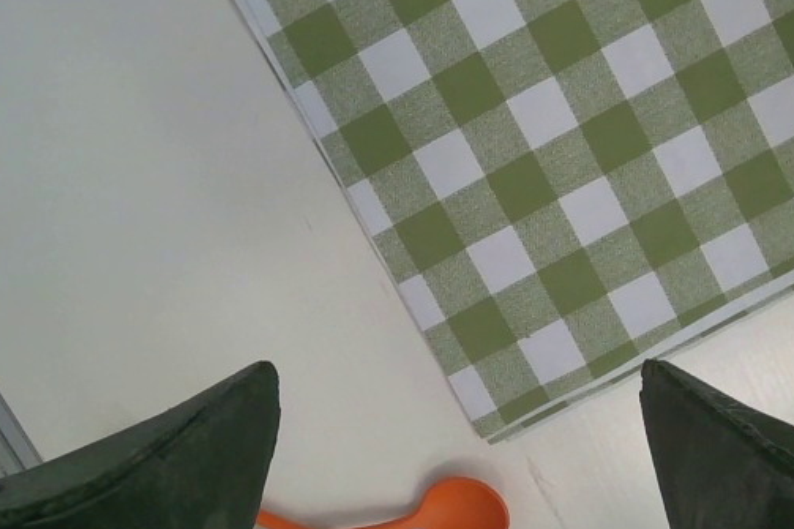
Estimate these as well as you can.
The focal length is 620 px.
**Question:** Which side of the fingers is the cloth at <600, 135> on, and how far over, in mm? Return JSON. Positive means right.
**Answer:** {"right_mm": 64}

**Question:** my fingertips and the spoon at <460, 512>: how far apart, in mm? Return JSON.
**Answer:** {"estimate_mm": 176}

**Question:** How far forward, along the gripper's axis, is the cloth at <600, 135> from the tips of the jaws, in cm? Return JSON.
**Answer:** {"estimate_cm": 15.6}

